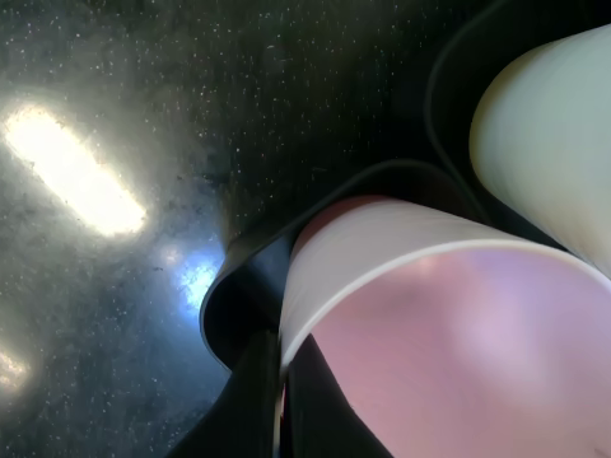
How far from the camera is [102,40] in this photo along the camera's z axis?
13.2 centimetres

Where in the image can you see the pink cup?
(460, 332)

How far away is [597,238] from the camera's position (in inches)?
4.01

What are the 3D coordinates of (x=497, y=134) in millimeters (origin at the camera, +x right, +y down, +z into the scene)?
(61, -30, 139)

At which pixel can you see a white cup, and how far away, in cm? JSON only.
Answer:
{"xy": [587, 140], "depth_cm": 10.1}

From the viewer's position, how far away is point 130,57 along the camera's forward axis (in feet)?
0.443

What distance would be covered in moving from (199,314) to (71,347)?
56 mm

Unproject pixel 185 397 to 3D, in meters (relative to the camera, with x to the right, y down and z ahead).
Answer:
(-0.055, 0.077, 0.182)

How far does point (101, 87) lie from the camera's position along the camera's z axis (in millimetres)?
136

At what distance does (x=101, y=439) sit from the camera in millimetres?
180

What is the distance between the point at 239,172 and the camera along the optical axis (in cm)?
15.6

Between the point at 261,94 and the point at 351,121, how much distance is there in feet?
0.116

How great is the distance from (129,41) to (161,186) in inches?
2.00

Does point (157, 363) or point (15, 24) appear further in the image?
point (157, 363)

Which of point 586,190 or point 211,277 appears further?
point 211,277

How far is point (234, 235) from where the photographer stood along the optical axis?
163 mm

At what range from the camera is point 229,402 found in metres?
0.069

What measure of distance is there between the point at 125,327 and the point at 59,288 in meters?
0.031

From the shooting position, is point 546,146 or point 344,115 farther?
point 344,115
